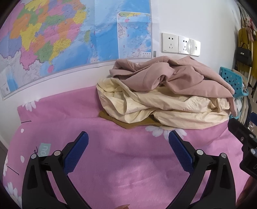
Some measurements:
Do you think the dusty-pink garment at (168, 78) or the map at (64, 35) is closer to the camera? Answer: dusty-pink garment
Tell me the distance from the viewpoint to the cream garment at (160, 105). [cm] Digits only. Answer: 18.9
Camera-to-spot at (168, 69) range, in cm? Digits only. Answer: 16.8
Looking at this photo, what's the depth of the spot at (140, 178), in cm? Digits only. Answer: 12.7
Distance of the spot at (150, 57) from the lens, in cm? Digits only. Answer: 33.0
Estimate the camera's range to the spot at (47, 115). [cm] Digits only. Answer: 28.6
